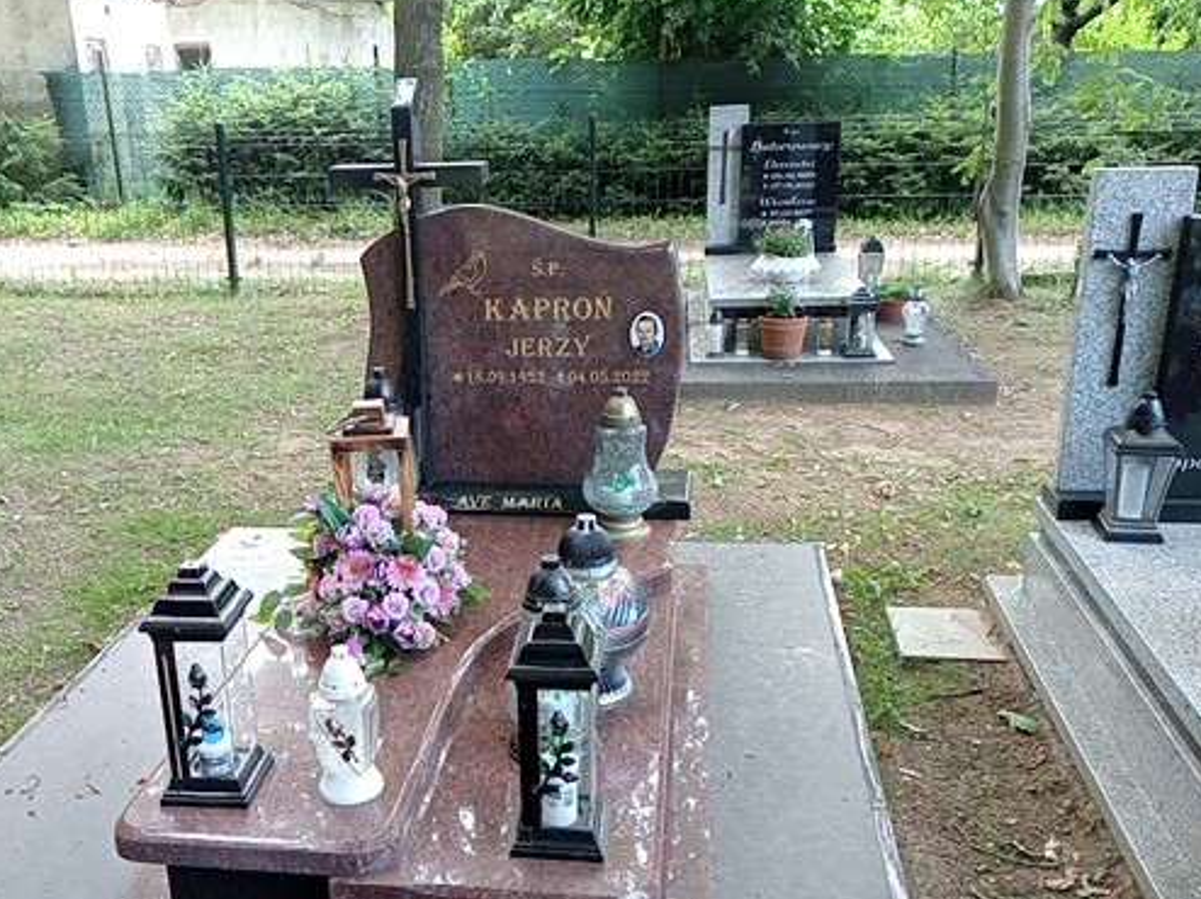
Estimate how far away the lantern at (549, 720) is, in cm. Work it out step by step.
Edges: (550, 609), (557, 859)
True span ≈ 38.7 cm
Span in the image = sqrt((557 - 550)^2 + (859 - 609)^2) = 250 px
Focal length ≈ 1260 px
Depth = focal length * true span / span in the image = 1260 * 38.7 / 250 = 195.0 cm
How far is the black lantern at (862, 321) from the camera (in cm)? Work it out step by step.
Edges: (862, 285), (859, 357)
True span ≈ 33.1 cm
Span in the image = sqrt((862 - 859)^2 + (357 - 285)^2) = 72 px
Depth = focal length * true span / span in the image = 1260 * 33.1 / 72 = 579.2 cm
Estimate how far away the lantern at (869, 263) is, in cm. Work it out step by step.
Edges: (879, 237), (869, 291)
True span ≈ 31.5 cm
Span in the image = sqrt((879 - 869)^2 + (291 - 237)^2) = 55 px
Depth = focal length * true span / span in the image = 1260 * 31.5 / 55 = 721.6 cm
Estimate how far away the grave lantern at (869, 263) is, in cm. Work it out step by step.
Edges: (876, 235), (866, 286)
True span ≈ 29.6 cm
Span in the image = sqrt((876 - 866)^2 + (286 - 235)^2) = 52 px
Depth = focal length * true span / span in the image = 1260 * 29.6 / 52 = 717.2 cm
